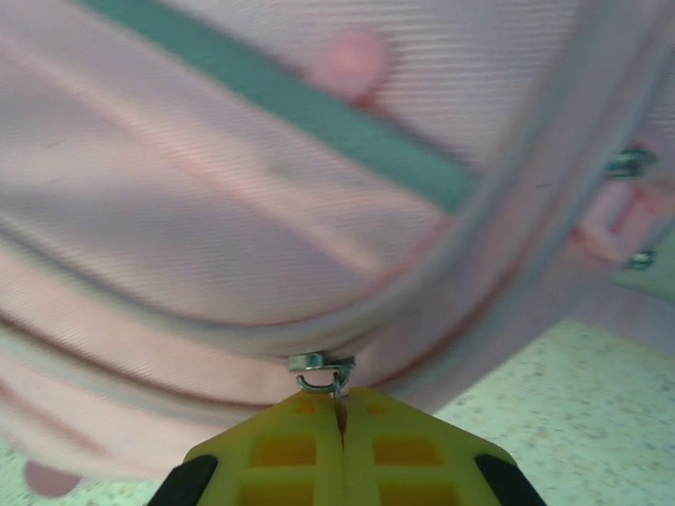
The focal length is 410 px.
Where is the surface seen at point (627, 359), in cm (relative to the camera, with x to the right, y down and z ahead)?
(14.8, 5.3, 21.1)

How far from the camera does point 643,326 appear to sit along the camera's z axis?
0.209m

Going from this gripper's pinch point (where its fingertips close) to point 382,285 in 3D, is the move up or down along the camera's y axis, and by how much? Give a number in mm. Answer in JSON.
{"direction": "up", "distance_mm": 29}

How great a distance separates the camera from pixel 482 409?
21.2cm

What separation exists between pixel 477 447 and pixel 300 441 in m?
0.029

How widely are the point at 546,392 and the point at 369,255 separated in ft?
0.572

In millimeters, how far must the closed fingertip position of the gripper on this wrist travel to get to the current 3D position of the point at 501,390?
149

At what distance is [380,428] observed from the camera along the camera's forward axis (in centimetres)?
7.2

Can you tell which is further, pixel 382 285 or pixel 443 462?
pixel 382 285

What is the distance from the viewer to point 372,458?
0.064 metres

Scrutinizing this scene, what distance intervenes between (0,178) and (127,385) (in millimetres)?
54

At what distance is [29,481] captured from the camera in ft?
0.709

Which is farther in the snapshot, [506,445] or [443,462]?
[506,445]

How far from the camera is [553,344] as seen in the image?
0.698ft

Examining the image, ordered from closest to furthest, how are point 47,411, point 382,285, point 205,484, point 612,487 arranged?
point 205,484
point 382,285
point 47,411
point 612,487

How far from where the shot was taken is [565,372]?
0.211m

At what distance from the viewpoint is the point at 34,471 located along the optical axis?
214 millimetres

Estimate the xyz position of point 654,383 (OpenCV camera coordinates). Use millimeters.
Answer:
(162, 65, 209)

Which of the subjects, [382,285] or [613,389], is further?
[613,389]

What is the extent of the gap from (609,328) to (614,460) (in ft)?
0.219

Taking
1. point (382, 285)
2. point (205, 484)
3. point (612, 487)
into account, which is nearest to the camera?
point (205, 484)

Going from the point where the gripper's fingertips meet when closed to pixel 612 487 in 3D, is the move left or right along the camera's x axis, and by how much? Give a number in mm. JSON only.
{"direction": "right", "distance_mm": 137}

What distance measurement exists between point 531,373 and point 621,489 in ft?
0.238

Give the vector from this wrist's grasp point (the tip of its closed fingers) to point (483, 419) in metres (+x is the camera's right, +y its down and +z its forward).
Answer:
(0.073, 0.049, 0.119)

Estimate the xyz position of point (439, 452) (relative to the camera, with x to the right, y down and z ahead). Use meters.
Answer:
(0.016, 0.032, 0.066)

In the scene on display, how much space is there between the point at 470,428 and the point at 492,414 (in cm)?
1.3

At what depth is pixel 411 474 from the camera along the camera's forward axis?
0.059 m
